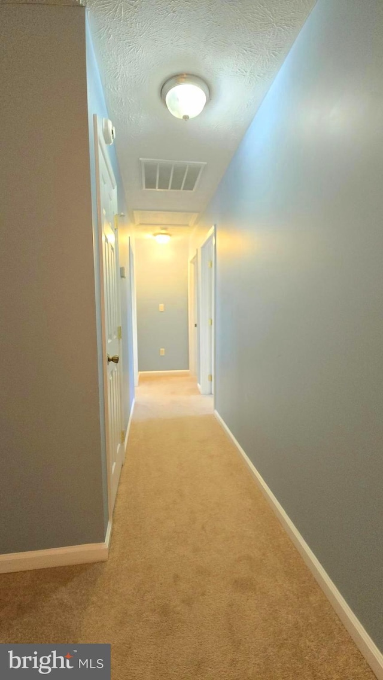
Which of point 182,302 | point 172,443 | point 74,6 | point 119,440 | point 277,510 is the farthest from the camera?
point 182,302

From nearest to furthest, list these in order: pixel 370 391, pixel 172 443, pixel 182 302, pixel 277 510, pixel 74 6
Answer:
pixel 370 391, pixel 74 6, pixel 277 510, pixel 172 443, pixel 182 302

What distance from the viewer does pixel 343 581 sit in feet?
3.71

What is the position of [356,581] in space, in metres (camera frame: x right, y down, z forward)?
(0.60, 0.88, 1.06)

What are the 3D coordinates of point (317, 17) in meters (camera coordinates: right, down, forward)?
(0.53, -1.35, 1.22)

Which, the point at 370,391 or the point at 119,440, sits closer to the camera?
the point at 370,391

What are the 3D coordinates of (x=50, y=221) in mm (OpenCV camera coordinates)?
(-599, -505, 1237)

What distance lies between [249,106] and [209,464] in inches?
98.8

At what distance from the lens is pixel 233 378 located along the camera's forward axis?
2545 millimetres

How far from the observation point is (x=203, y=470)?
2205 millimetres

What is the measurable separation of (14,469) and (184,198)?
3.07 meters

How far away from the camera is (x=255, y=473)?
204 centimetres

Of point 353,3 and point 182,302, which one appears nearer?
point 353,3

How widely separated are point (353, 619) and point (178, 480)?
1.22 m

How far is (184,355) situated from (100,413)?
4.05m

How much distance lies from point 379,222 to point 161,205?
9.94 ft

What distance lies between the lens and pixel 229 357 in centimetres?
266

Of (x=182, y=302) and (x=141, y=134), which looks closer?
(x=141, y=134)

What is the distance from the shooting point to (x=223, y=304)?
283 cm

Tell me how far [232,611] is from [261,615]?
11 centimetres

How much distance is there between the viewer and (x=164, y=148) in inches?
91.4

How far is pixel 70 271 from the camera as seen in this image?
127cm

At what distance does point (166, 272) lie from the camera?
526 centimetres
